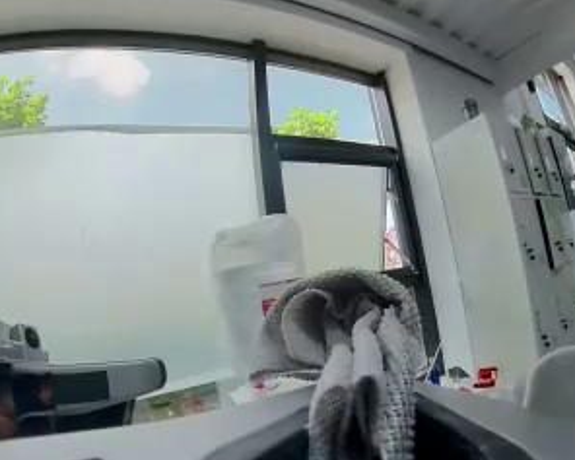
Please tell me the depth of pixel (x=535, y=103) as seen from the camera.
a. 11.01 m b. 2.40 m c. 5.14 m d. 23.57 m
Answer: b.
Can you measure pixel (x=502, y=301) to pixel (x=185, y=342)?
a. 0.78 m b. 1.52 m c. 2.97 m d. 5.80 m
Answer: b.
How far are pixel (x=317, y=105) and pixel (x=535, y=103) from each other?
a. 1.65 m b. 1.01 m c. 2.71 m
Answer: c.
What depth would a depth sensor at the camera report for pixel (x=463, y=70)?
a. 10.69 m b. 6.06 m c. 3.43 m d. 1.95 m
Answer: d.
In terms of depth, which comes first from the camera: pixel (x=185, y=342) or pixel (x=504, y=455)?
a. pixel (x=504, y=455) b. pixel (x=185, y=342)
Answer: a.
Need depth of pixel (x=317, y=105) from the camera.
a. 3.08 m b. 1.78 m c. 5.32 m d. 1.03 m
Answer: b.
